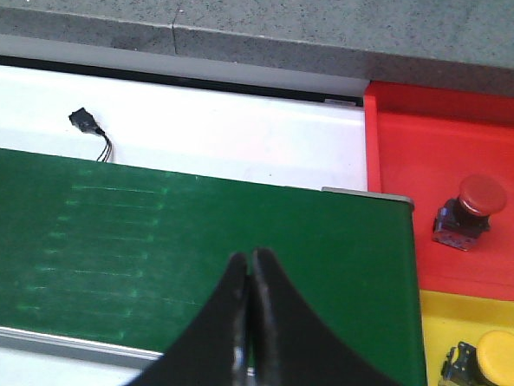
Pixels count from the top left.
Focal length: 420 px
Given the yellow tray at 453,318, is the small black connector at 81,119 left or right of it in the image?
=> left
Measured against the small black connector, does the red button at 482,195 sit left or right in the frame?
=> right
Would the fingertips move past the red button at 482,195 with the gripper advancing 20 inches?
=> yes
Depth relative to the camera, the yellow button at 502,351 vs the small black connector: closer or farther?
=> closer
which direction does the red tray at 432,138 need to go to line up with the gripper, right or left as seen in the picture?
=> left
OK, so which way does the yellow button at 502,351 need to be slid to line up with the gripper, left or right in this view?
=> left
